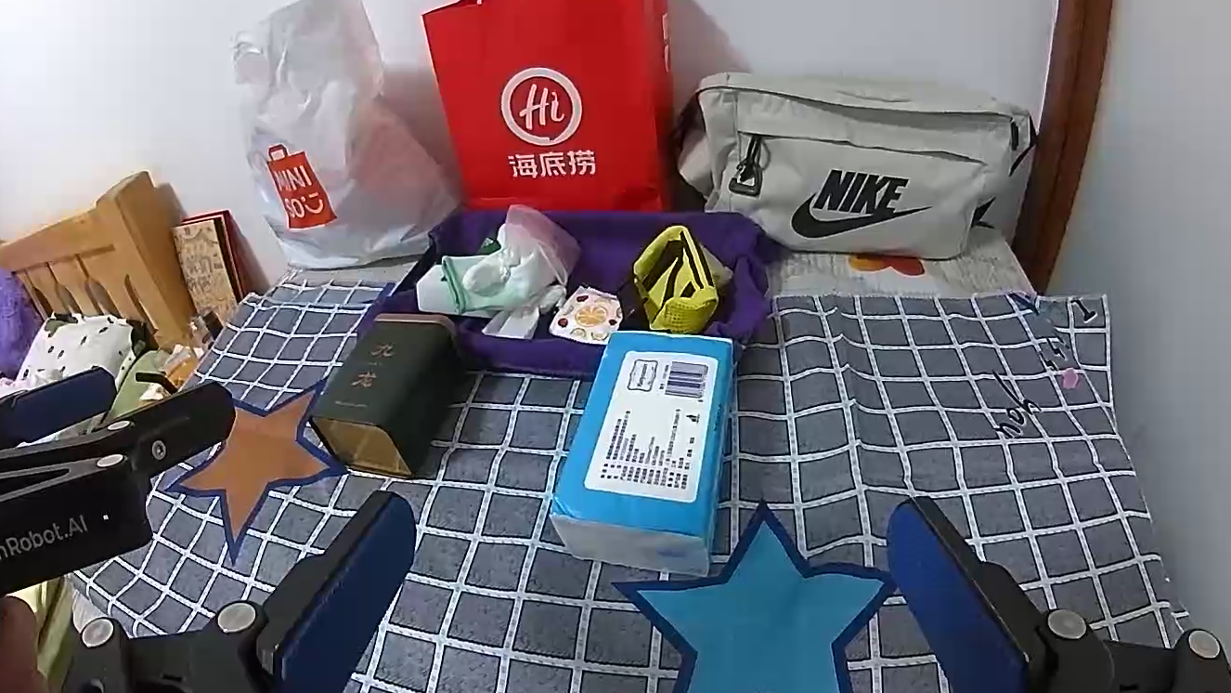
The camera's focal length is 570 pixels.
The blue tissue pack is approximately 9.0 cm in width.
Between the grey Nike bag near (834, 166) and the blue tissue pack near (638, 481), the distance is 36.8 cm.
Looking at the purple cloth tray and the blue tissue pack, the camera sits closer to the blue tissue pack.
